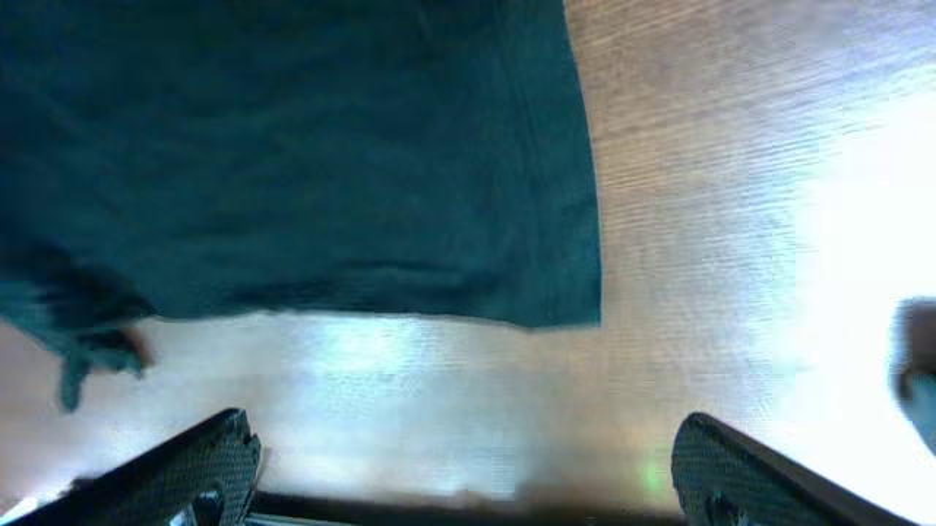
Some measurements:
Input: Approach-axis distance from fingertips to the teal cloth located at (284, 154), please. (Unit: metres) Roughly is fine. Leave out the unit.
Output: 0.15
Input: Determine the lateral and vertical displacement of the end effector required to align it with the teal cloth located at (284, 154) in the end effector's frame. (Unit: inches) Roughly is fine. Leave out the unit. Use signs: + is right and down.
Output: -3, -1
